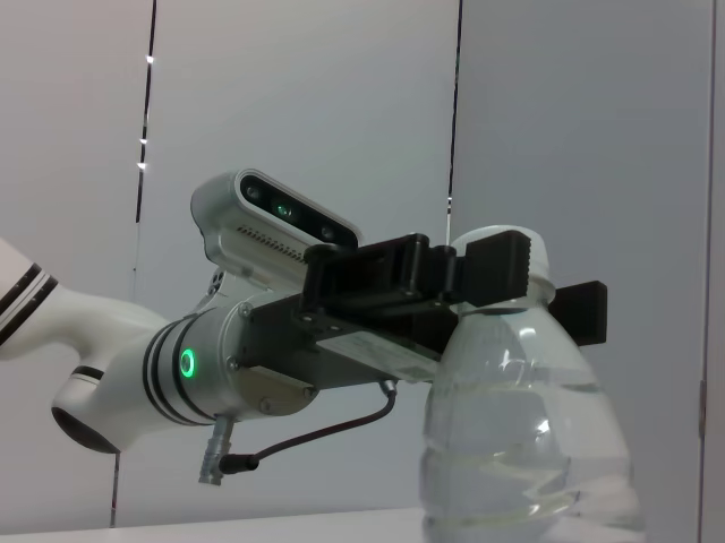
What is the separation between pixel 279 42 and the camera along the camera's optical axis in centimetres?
86.1

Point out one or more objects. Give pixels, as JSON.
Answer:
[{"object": "bottle", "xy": [527, 442]}]

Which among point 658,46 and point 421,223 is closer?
point 658,46

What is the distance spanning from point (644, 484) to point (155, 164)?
0.617 m

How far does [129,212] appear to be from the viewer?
2.606ft

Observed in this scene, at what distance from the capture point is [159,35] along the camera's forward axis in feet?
2.661

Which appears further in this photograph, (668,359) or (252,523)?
(252,523)

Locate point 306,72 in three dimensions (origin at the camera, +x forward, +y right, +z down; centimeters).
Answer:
(87.3, -8.1, -25.5)

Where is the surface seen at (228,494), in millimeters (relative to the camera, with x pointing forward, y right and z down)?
(830, -171, 267)

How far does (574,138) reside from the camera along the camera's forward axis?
734 mm

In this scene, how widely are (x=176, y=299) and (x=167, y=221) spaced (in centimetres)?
9.3

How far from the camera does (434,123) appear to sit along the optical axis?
3.067 ft

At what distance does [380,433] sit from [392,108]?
0.432m

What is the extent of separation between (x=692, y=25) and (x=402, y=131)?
1.283 ft

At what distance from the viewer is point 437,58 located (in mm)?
937

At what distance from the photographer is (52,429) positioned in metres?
0.767

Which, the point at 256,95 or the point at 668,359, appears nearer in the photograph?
the point at 668,359

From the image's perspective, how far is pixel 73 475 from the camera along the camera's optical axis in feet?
2.544
